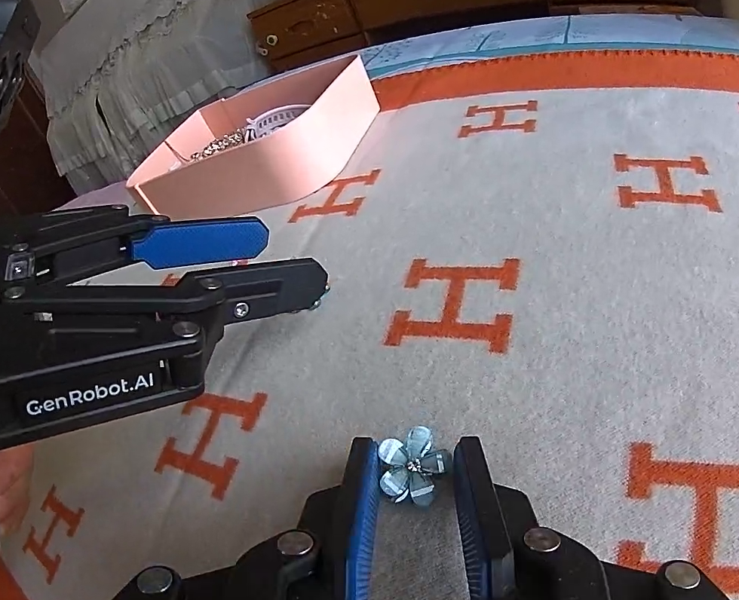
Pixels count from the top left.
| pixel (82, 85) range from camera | 164.6 centimeters |
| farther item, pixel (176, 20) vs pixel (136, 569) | pixel (176, 20) |
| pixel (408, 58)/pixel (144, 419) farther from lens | pixel (408, 58) |
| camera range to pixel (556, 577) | 6.0 centimeters |
